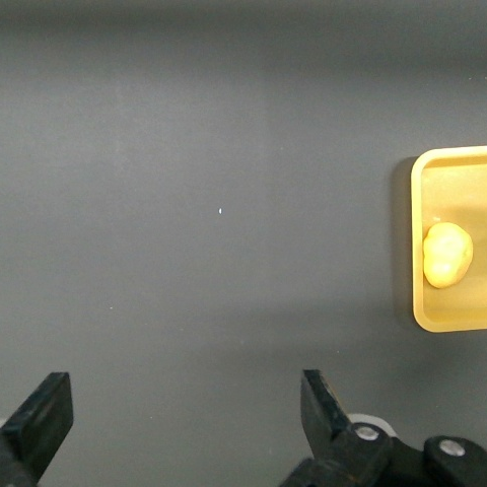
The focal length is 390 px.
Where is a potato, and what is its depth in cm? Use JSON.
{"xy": [448, 255], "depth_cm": 53.4}
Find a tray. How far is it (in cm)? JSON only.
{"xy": [421, 303], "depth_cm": 57.0}
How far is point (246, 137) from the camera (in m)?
0.570
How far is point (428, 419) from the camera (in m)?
0.615
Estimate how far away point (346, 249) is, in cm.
58.7
